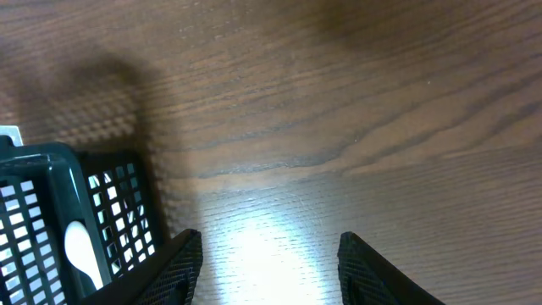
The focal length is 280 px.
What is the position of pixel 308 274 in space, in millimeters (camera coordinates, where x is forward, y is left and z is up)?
(245, -36, -111)

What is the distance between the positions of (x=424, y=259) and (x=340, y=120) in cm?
13.7

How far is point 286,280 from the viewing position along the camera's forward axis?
0.817 ft

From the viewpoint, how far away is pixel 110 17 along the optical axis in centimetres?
23.6

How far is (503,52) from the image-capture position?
0.20 metres

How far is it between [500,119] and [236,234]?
0.23 meters

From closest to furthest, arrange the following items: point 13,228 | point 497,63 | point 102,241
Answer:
point 102,241
point 497,63
point 13,228

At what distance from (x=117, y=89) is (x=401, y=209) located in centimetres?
26.7

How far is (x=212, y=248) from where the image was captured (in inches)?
10.02

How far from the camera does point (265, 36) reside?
0.723 feet

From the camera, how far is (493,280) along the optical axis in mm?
223

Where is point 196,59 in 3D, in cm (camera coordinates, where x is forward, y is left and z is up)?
(23.1, 6.1, 7.7)

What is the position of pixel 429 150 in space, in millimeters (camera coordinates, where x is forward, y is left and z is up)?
(215, -127, 1)

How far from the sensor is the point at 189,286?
0.09 metres

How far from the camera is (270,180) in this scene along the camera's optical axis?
0.24 m

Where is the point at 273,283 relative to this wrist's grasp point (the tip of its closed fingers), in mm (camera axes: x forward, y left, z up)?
(156, -4, -86)

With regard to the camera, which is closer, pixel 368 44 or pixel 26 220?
pixel 368 44

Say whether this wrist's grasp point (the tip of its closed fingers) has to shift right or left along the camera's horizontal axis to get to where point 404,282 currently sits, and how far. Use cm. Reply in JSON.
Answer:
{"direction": "right", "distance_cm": 3.1}

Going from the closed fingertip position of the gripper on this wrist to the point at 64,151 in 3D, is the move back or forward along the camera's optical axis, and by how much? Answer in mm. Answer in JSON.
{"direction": "forward", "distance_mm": 69}

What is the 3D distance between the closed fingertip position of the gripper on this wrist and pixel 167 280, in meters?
0.04

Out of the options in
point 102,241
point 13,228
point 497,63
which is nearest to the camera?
point 102,241

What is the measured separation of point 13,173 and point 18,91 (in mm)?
84

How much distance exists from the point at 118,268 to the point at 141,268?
15.3cm

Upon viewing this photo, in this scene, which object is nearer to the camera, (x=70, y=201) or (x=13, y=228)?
(x=13, y=228)

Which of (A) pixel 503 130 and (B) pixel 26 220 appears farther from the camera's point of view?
(B) pixel 26 220

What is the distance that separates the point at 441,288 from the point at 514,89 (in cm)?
16.8

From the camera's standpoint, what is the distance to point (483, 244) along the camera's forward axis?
0.722ft
